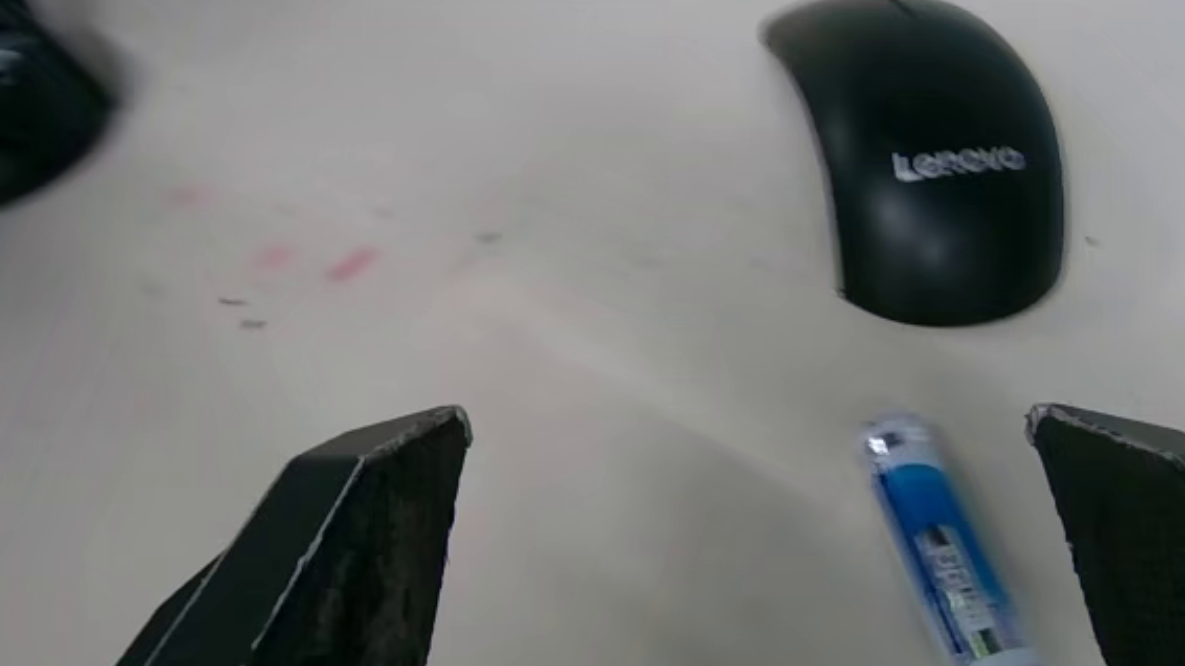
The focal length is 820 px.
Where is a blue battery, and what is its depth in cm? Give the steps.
Location: (966, 602)
Edge pixels: (909, 574), (979, 541)
Apparent size = sqrt((979 - 909)^2 + (574 - 541)^2) = 77 px
True size ≈ 1.3 cm
Distance from the camera = focal length * true size / apparent size = 820 * 1.3 / 77 = 13.8 cm
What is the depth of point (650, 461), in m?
0.15
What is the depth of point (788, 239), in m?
0.19
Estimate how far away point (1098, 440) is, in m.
0.09
